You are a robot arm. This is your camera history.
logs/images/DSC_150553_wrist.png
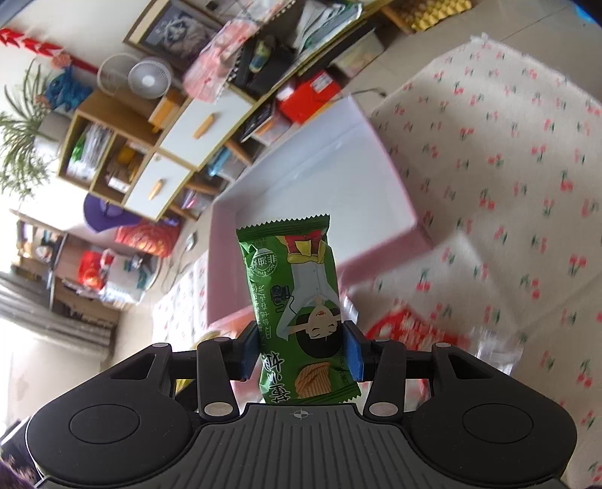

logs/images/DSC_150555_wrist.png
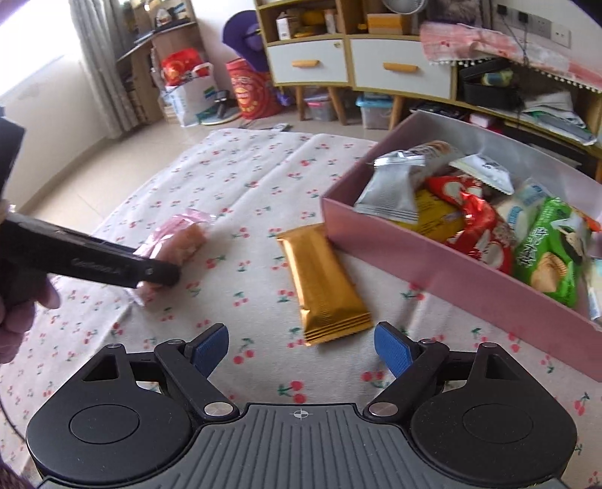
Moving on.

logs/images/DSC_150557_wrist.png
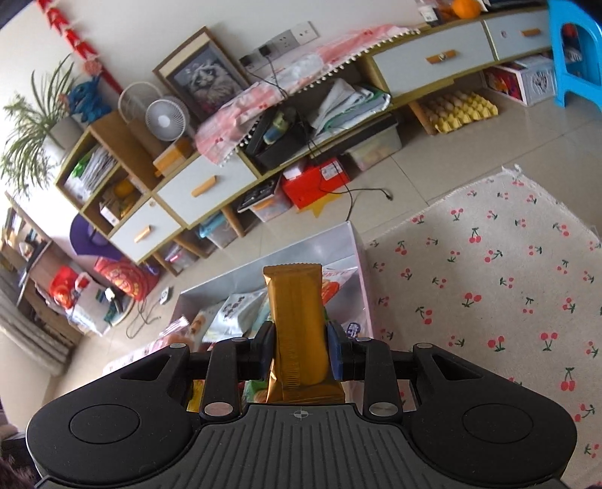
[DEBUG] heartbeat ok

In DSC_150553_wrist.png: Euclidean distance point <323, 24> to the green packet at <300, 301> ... 950 millimeters.
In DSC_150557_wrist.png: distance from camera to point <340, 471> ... 39 millimeters.
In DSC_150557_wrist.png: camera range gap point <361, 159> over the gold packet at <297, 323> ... 831 millimeters.
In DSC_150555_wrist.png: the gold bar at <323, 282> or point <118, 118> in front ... The gold bar at <323, 282>.
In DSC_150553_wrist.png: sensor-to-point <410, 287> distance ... 212 millimeters.
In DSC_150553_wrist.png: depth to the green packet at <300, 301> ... 121 millimeters.
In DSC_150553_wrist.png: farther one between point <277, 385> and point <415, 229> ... Point <415, 229>.
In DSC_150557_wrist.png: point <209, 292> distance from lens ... 346 millimeters.
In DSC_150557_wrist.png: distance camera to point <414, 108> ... 821 millimeters.
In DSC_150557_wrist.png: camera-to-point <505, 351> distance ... 152 millimeters.
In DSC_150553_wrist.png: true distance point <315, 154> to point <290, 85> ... 729 millimeters.
